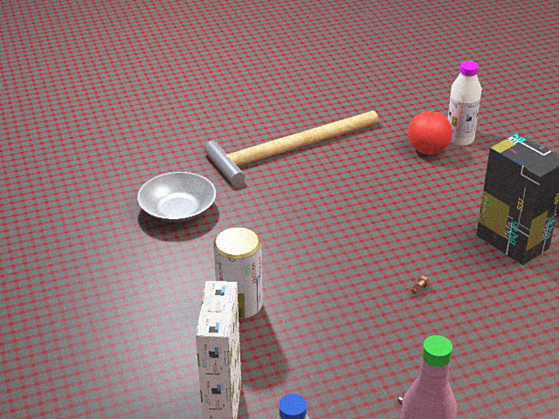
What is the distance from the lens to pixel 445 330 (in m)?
1.344

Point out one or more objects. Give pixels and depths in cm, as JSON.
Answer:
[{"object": "can", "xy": [240, 267], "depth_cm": 129.9}, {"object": "bottle", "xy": [465, 104], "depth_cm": 166.3}]

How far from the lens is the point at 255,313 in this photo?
53.75 inches

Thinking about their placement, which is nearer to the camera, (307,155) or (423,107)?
(307,155)

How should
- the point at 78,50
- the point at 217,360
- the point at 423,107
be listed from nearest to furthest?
1. the point at 217,360
2. the point at 423,107
3. the point at 78,50

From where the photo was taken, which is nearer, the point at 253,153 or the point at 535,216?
the point at 535,216

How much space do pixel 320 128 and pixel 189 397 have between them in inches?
25.17

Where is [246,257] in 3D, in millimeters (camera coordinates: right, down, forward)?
(-45, 65, 1291)

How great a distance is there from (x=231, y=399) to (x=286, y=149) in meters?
0.640

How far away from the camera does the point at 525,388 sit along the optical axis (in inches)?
49.50

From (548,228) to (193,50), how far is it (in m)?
0.891

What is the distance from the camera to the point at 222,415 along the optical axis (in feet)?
3.830

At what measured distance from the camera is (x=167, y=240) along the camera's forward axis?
1505mm

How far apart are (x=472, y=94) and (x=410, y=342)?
0.528m

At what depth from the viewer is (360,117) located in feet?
5.723

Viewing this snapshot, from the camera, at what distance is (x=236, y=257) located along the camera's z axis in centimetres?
128.9

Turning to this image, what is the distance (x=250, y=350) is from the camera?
1315 millimetres

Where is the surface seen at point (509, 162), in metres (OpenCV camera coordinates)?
(0.336, -0.068, 1.388)
